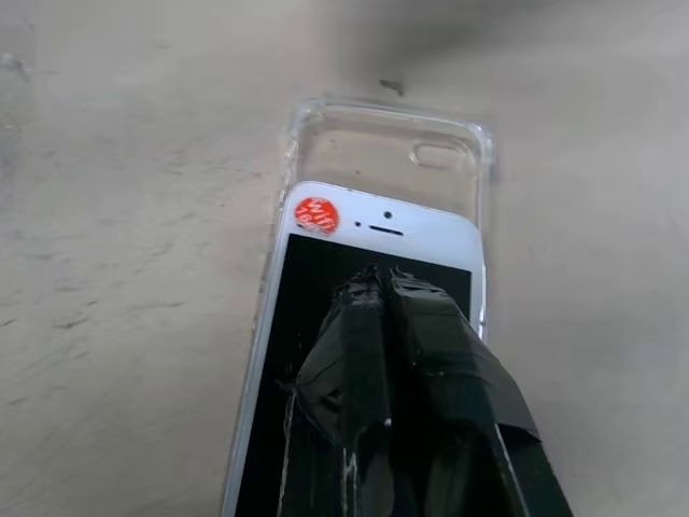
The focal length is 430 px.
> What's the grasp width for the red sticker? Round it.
0.01 m
